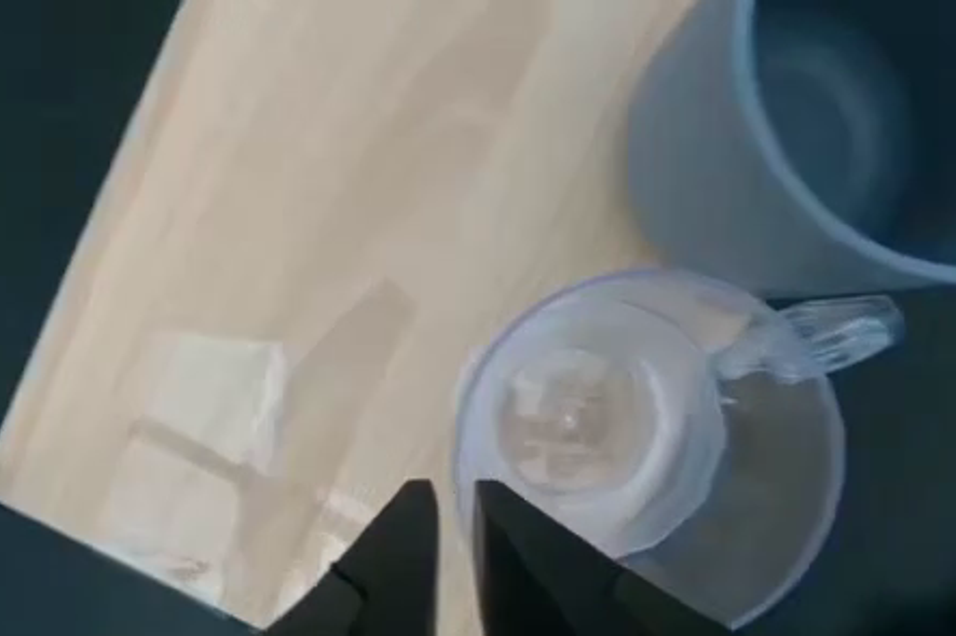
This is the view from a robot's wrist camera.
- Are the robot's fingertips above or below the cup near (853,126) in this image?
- Below.
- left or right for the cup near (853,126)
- Right.
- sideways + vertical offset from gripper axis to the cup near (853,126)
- 0.123 m right, 0.060 m up.
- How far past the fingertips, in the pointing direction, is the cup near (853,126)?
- 0.119 m.
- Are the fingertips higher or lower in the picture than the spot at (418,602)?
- Higher.
